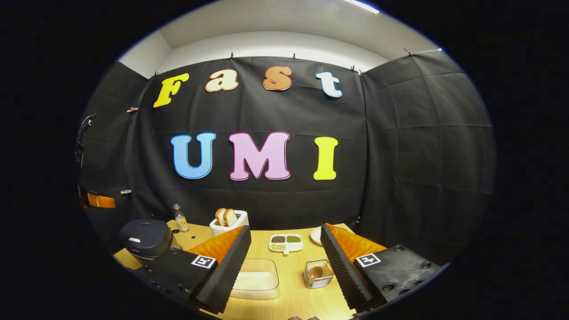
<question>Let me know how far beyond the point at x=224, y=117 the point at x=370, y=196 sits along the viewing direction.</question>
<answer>135 mm</answer>
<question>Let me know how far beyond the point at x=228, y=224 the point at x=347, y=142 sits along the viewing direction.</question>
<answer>414 mm</answer>
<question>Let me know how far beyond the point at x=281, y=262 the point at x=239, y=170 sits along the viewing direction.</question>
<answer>345 mm</answer>
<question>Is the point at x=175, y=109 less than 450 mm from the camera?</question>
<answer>No</answer>
